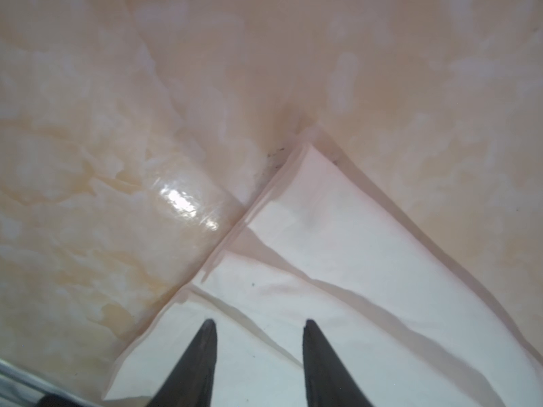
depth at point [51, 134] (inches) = 4.5
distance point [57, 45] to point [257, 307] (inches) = 6.9
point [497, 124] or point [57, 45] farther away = point [497, 124]
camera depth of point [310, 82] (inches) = 4.5
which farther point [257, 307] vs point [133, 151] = point [257, 307]
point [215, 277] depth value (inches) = 6.0
